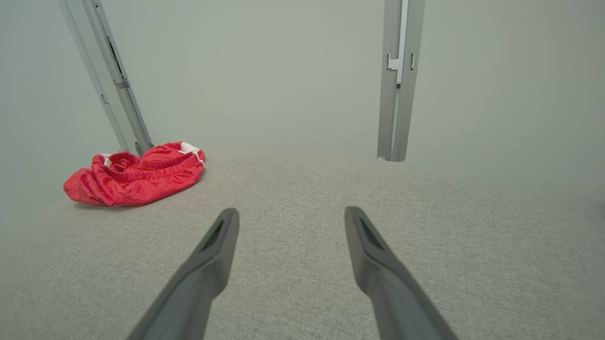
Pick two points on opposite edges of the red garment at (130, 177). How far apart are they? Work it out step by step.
Physical span ≈ 23.3 cm
Edges: (63, 188), (204, 166)
Span in the image = √((204 − 63)² + (188 − 166)²) = 143 px
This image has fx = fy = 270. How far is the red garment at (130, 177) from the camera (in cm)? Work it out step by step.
Distance from the camera = focal length × physical span ÷ span in the image = 270 × 23.3 ÷ 143 = 44.0 cm
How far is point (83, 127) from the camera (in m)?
0.991
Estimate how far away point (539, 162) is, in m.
0.585
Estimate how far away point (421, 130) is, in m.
0.671
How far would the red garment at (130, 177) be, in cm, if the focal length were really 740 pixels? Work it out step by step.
Distance from the camera = focal length × physical span ÷ span in the image = 740 × 23.3 ÷ 143 = 120.6 cm
